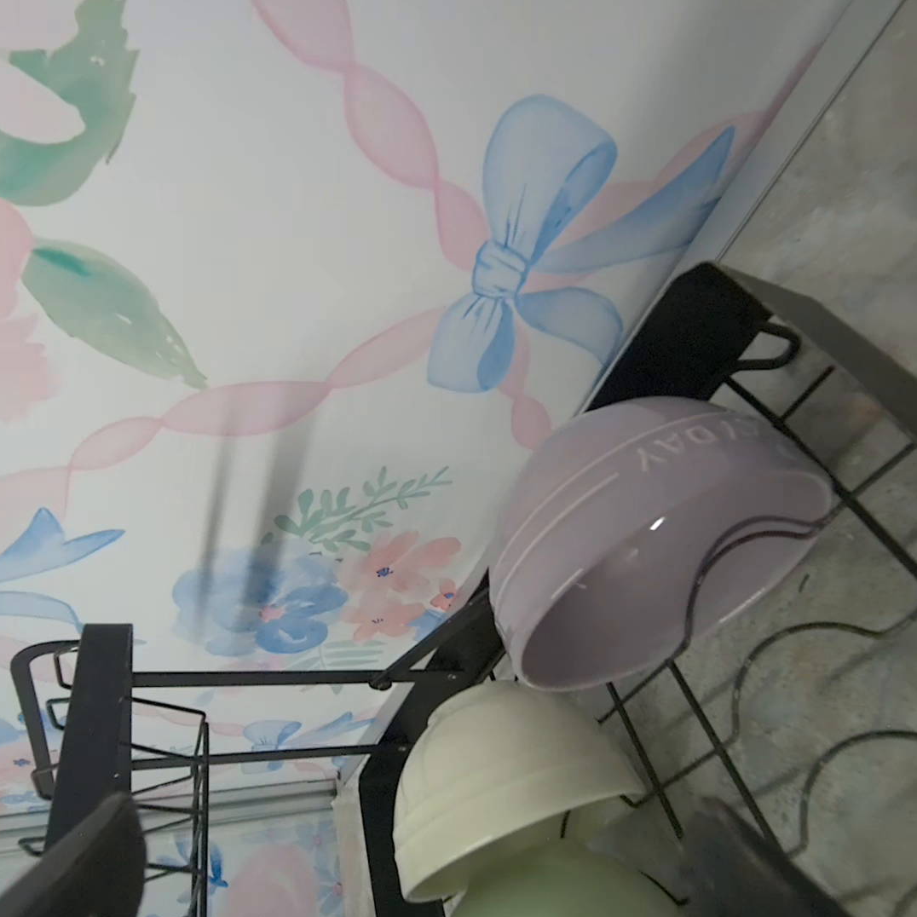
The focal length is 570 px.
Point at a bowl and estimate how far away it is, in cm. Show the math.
Location: (663, 473)
Opposite edges: (504, 642), (752, 416)
Span in the image = sqrt((752 - 504)^2 + (642 - 416)^2) = 336 px
Actual span: about 10.0 cm
Distance = focal length * actual span / span in the image = 570 * 10.0 / 336 = 17.0 cm
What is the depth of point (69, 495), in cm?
33.9
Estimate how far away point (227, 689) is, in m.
0.53
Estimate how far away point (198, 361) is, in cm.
29.4
